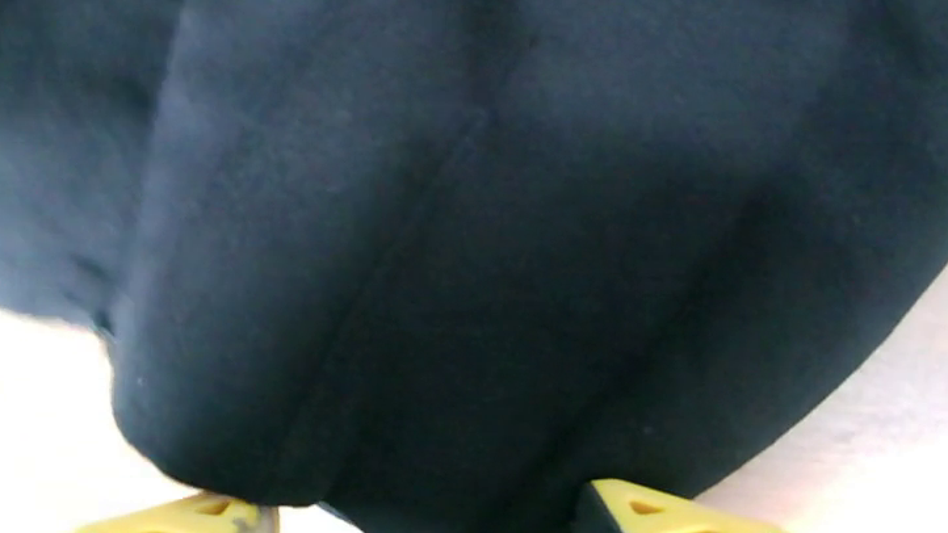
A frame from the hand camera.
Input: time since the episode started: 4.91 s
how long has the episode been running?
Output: 4.91 s
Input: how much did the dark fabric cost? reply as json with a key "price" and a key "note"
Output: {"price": null, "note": "can't tell the price from a photo"}
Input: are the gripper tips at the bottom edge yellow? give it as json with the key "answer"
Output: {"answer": "yes"}
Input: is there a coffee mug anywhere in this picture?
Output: no, there's no mug in view
Input: Guess how far the point seen at (456, 244) is from the lens. (in inches) Roughly is fine. Answer in a sentence.
Output: Its depth is about 4 inches.
